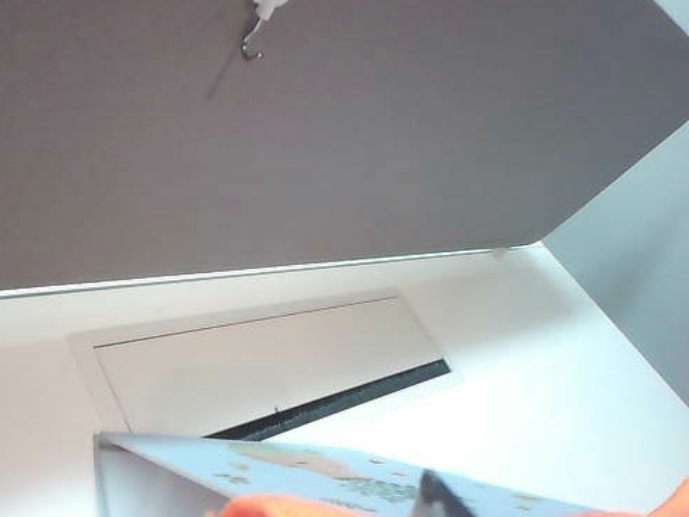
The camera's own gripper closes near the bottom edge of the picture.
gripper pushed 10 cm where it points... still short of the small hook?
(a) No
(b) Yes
b
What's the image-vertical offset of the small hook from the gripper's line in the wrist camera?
Up 0.8 cm
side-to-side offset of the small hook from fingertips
Right 0.5 cm
